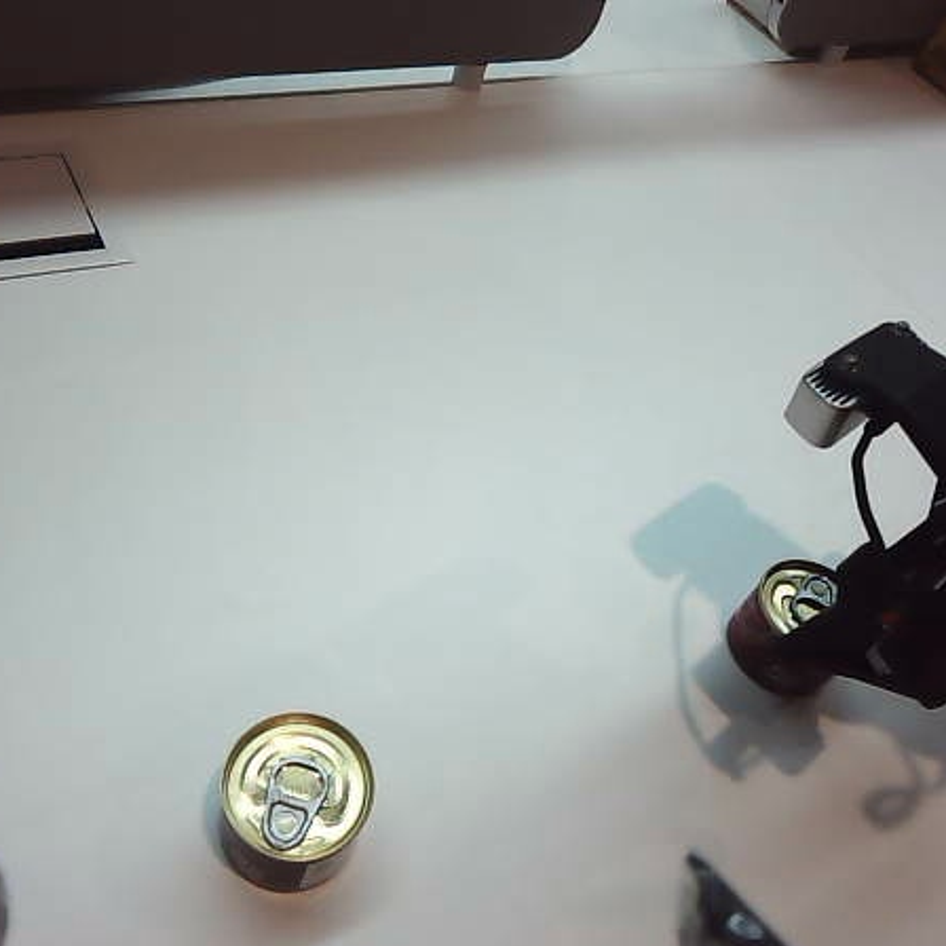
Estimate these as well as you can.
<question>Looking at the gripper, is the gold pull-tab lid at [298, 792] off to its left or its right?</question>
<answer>left</answer>
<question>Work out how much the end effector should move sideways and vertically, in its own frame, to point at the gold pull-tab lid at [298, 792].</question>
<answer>left: 3.8 centimeters, down: 17.1 centimeters</answer>
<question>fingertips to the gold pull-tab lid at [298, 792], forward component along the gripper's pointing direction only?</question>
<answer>18.2 centimeters</answer>
